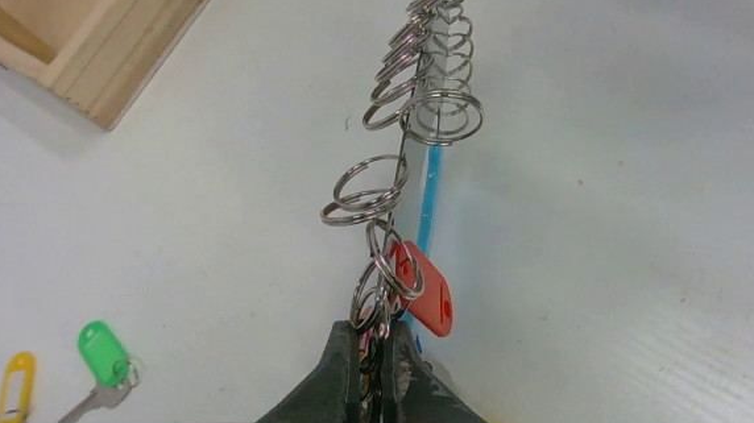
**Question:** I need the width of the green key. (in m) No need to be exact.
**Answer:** 0.02

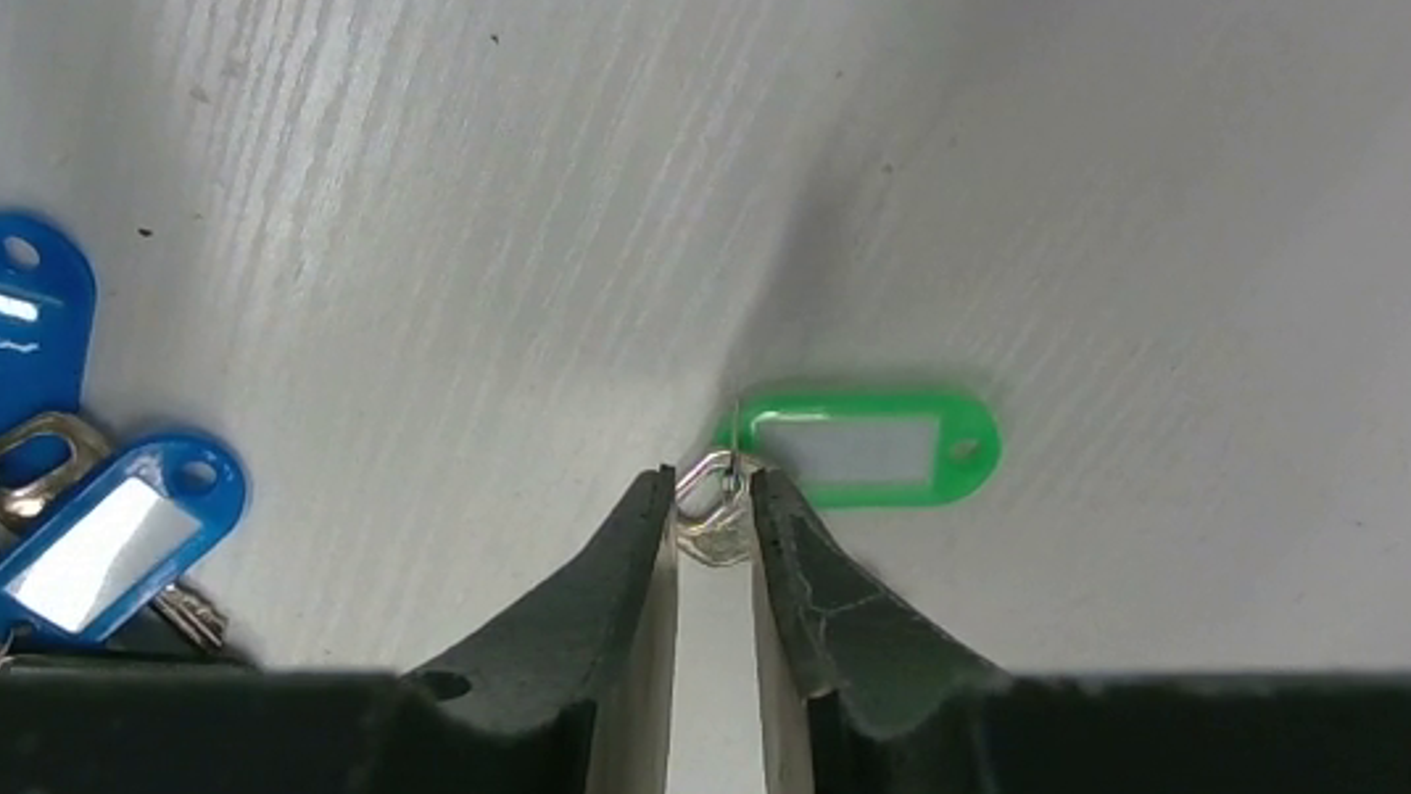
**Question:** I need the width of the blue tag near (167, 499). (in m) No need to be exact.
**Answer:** 0.02

